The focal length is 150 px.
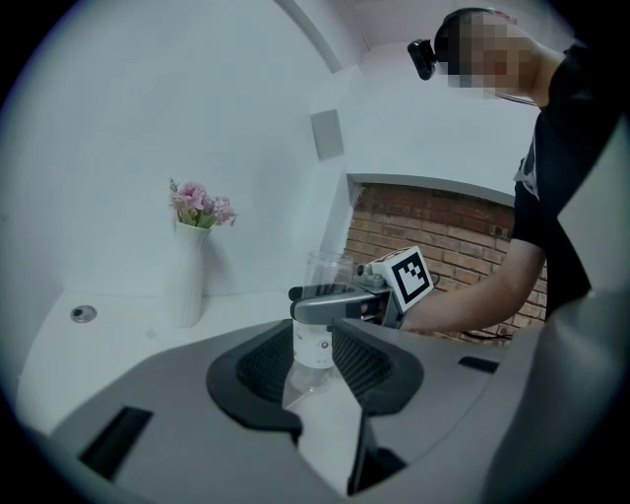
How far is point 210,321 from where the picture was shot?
32.5cm

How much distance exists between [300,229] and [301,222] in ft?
0.110

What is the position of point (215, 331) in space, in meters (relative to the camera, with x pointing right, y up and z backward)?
(-0.245, -0.198, -0.298)

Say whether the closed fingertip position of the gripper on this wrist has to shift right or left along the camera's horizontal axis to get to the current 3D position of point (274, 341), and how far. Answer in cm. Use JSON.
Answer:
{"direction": "left", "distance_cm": 3.4}

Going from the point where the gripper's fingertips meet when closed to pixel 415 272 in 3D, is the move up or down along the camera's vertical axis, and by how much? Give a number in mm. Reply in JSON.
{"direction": "up", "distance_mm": 27}

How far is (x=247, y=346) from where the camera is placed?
0.069 m

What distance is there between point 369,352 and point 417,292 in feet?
0.433

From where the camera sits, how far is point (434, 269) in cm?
54.6

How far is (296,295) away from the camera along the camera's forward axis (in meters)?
0.218

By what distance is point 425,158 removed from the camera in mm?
480

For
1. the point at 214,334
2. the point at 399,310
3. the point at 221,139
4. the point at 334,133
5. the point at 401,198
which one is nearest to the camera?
the point at 399,310

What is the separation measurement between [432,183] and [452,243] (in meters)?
0.275

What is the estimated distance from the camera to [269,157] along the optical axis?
1.625 feet

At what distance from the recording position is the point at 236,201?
448mm

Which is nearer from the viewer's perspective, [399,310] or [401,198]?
[399,310]

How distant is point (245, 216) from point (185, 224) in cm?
26.5

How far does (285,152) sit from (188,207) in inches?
18.58

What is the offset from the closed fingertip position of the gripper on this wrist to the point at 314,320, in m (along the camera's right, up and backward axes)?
(-0.009, -0.016, -0.029)

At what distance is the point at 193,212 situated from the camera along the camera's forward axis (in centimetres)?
23.4

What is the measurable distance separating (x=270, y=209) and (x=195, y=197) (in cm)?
34.0

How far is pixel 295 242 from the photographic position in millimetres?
705

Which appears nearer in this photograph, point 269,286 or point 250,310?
point 250,310

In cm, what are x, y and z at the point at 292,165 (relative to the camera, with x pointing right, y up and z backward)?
(-9.7, 37.0, -59.1)

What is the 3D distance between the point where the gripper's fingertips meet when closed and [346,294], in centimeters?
5.3

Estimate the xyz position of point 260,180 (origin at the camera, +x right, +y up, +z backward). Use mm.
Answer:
(-200, 257, -495)

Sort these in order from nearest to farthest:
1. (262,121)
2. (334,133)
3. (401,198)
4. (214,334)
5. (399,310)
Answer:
(399,310) → (214,334) → (262,121) → (334,133) → (401,198)

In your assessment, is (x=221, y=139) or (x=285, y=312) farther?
(x=285, y=312)
